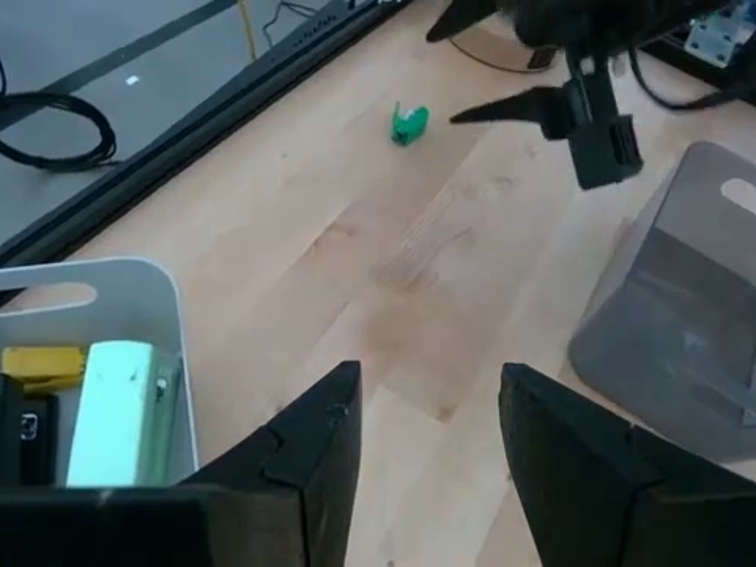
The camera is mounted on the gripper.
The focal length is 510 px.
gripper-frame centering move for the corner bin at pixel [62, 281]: left 157 mm and down 20 mm
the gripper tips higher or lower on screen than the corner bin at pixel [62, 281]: lower
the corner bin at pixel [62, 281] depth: 232 mm
